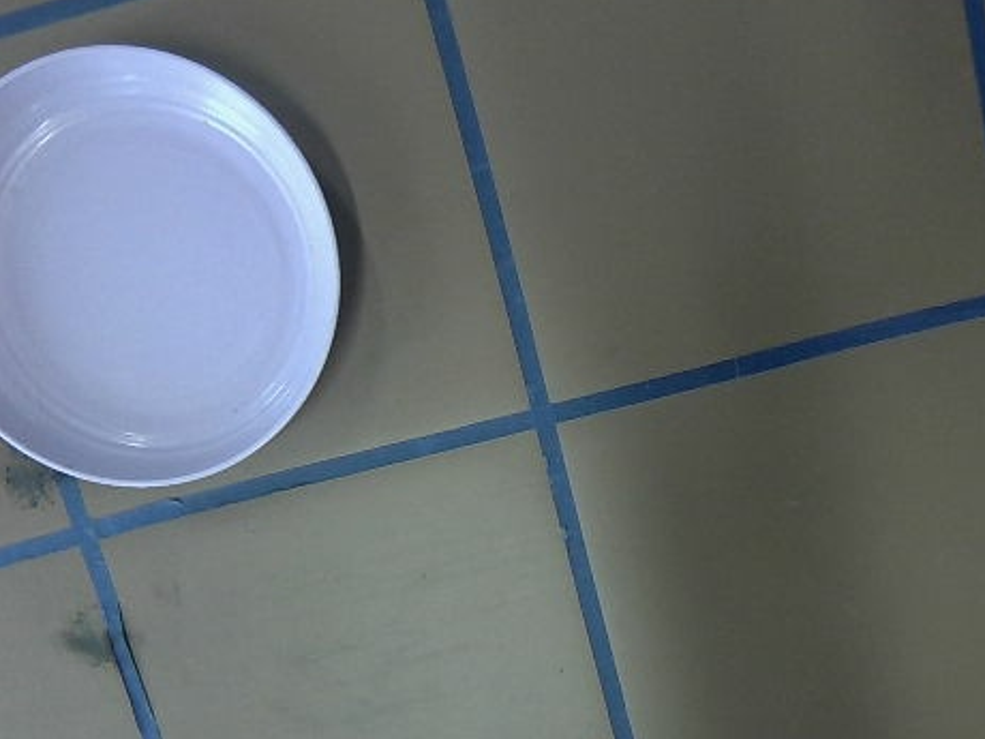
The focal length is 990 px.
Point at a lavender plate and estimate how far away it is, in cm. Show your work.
Location: (125, 262)
Opposite edges: (125, 46), (125, 487)
Size in pixels = 487 - 46 = 441 px
Actual size ~ 20.0 cm
Distance from the camera = focal length * actual size / size in pixels = 990 * 20.0 / 441 = 44.9 cm
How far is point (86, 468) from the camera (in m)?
0.473
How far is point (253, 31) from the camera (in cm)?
46.1
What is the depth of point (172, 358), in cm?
48.3
